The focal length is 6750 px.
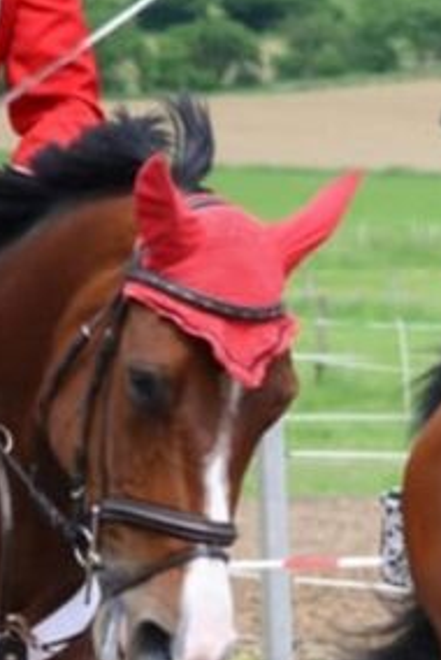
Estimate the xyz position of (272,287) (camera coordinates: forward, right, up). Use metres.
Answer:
(9.02, 0.07, 0.06)

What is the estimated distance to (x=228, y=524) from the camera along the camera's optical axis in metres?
8.64

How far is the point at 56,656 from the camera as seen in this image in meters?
9.84

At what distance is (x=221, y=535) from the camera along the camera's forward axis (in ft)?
28.2

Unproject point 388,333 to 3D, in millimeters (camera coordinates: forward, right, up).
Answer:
(61160, 1523, -32)

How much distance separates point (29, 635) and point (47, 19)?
5.41 ft

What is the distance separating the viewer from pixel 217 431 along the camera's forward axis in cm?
872

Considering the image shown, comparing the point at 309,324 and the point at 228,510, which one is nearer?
the point at 228,510

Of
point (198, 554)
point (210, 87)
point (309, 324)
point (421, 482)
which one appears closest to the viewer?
point (198, 554)

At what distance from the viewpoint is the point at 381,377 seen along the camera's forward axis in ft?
180

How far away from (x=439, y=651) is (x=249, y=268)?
23.4 ft

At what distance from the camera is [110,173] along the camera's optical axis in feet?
32.3

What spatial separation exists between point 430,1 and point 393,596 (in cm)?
435

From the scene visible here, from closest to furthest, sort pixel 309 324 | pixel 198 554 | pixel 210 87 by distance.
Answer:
pixel 198 554
pixel 210 87
pixel 309 324

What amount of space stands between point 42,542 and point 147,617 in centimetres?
126

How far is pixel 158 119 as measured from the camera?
32.7 ft

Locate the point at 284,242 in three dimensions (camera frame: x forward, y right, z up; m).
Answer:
(9.44, 0.09, 0.12)

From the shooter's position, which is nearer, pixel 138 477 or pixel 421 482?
pixel 138 477

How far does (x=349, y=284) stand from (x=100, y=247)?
61.4 m

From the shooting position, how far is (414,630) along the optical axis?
636 inches

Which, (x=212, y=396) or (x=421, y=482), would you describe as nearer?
(x=212, y=396)

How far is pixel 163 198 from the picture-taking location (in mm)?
9143

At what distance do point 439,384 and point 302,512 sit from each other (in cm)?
2151
